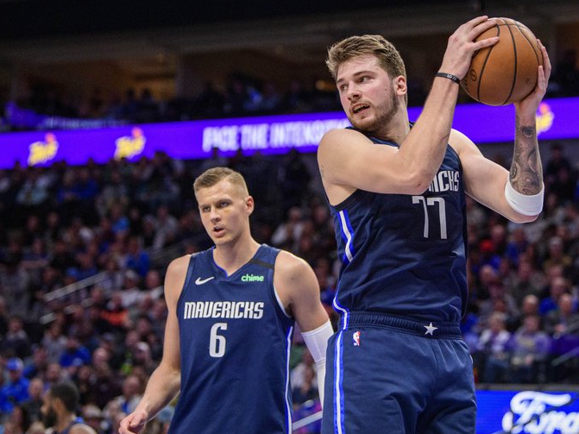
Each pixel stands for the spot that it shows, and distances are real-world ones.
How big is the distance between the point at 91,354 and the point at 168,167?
642 cm

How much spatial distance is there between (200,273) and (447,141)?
2.12 metres

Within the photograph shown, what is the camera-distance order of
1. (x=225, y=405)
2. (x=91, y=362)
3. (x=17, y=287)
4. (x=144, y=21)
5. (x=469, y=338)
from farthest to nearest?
1. (x=144, y=21)
2. (x=17, y=287)
3. (x=91, y=362)
4. (x=469, y=338)
5. (x=225, y=405)

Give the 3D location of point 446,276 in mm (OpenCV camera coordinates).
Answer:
(543, 206, 3786)

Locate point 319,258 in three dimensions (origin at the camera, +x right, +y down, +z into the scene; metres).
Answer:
(0.45, 0.61, 16.19)

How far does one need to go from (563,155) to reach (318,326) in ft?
45.8

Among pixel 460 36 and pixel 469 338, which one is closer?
pixel 460 36

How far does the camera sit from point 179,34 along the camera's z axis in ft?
85.6

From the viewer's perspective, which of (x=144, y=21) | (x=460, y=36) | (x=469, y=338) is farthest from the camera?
(x=144, y=21)

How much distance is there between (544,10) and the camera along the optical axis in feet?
73.0

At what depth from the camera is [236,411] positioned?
200 inches

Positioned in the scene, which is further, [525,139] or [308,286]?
[308,286]

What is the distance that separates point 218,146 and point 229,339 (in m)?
18.2

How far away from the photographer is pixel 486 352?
491 inches

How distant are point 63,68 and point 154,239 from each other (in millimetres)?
12616

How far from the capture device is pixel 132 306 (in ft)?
55.1

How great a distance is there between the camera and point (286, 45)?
84.4 ft

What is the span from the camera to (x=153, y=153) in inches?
938

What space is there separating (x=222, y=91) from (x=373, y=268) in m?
21.4

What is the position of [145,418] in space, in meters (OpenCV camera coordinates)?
(-0.65, 0.90, 4.89)

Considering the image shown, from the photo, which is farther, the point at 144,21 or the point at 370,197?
the point at 144,21

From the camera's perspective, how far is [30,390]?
14.3 m

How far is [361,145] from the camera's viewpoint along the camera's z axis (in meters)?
3.73
